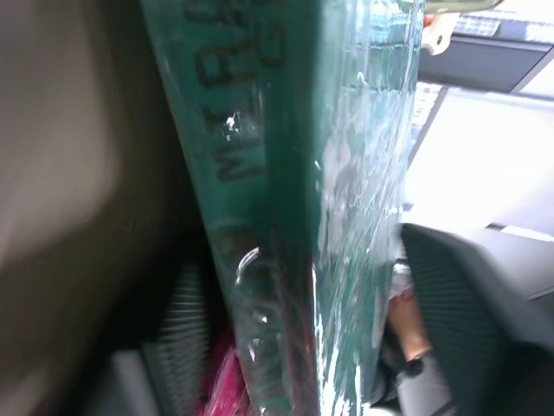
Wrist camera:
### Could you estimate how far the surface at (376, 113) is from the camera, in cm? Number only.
8.8

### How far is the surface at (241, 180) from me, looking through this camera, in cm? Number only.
6.2

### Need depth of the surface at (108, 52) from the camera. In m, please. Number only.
0.061

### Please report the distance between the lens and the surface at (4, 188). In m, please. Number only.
0.050

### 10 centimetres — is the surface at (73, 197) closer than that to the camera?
yes

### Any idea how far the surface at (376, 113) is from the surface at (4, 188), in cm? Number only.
7.9

